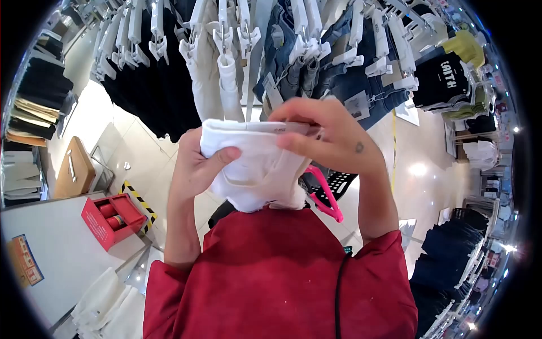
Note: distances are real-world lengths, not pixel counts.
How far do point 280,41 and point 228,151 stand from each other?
0.273 meters

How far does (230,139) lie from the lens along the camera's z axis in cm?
16.9

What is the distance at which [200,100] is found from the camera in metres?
0.294

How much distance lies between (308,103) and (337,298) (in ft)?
0.806

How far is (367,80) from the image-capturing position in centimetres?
35.6

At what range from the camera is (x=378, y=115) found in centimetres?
34.3

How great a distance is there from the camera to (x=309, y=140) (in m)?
0.164

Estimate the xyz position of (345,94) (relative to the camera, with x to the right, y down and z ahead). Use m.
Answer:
(0.267, -0.247, 0.460)

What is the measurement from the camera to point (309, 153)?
6.59 inches

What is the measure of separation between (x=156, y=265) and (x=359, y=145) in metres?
0.386

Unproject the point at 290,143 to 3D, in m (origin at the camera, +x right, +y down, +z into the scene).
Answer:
(0.029, -0.029, 0.169)

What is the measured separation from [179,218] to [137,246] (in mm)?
1548

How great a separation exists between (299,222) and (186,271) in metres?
0.284

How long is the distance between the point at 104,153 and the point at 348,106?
83.45 inches

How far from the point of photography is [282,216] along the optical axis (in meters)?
0.446

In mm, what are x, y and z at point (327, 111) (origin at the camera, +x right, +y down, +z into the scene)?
(62, -58, 147)

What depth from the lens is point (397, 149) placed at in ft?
5.374

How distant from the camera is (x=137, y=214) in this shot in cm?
121.7
